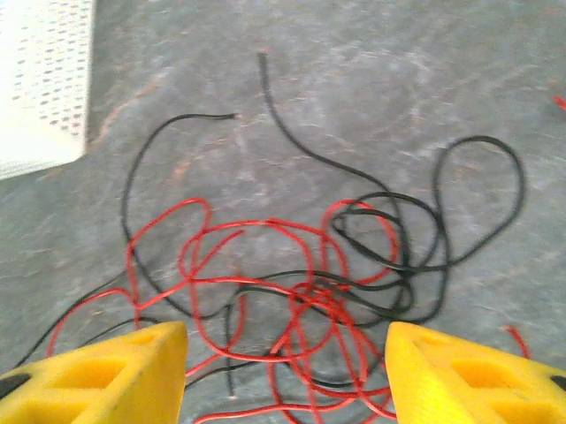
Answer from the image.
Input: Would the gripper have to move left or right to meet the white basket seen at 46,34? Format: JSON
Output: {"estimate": "left"}
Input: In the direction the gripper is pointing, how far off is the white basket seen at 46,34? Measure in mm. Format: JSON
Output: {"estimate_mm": 263}
